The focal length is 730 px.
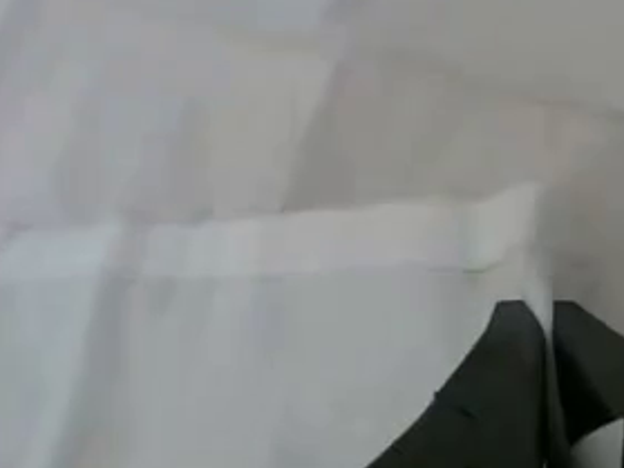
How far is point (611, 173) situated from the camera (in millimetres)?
122

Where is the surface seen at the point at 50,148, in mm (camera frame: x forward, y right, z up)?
(203, -65, 22)

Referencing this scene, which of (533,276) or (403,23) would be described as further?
(403,23)

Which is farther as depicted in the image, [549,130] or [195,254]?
[195,254]

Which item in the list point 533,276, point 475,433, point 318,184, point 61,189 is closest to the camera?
point 475,433

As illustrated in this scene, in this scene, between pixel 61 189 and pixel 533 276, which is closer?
pixel 533 276

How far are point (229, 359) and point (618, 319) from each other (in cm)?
7.8

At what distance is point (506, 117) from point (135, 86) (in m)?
0.100

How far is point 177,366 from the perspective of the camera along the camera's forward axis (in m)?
0.160

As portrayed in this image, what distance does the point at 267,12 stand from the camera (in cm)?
17.9

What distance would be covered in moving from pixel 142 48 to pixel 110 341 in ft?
0.250

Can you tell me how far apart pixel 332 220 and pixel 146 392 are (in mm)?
53

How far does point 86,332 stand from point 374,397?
0.240ft

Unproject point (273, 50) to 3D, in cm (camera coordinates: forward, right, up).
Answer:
(17.4, -0.8, 4.3)

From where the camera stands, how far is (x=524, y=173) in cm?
13.1

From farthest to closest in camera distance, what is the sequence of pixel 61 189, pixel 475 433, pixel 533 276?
1. pixel 61 189
2. pixel 533 276
3. pixel 475 433

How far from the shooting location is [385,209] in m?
0.145

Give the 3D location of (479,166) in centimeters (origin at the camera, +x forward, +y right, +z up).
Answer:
(13.7, 3.2, 1.3)

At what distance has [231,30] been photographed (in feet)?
0.603

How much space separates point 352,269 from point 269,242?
0.070ft

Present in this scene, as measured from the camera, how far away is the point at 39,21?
0.223 metres

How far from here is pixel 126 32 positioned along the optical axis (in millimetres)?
203

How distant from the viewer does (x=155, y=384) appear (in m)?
0.161
